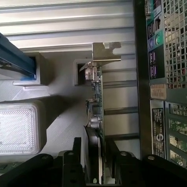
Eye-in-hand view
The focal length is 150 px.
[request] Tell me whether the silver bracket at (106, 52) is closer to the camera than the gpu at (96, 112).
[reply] yes
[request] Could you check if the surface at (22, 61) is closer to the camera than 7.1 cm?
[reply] no
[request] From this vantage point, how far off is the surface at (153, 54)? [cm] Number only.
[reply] 19.8
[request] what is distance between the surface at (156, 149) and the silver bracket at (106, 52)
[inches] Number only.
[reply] 6.9
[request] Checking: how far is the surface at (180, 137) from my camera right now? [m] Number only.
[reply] 0.215
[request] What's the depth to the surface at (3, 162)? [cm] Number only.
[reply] 20.8
